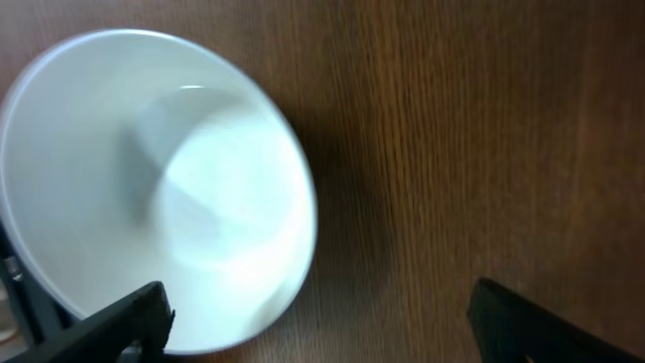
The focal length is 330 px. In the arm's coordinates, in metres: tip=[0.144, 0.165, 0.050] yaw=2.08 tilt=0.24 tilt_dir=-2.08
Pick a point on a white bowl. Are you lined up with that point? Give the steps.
White bowl: at (155, 177)
Going straight down, the gripper lands at: (338, 220)
Gap right in the image: about -0.091 m
Gap up in the image: about 0.017 m
Image right, in the arm's axes = (cos(yaw), sin(yaw)) = (cos(2.08), sin(2.08)) = (-0.487, 0.873)
Image up, in the arm's axes = (-sin(yaw), cos(yaw)) = (-0.873, -0.487)
Move = gap right * image right + gap up * image up = -0.091 * (-0.487, 0.873) + 0.017 * (-0.873, -0.487) = (0.029, -0.088) m
Target = tip + move = (0.144, 0.165) + (0.029, -0.088) = (0.173, 0.077) m
Distance to move = sqrt(0.029^2 + (-0.088)^2) = 0.093 m
Lined up (within 0.02 m)? 0.093 >= 0.02, so no
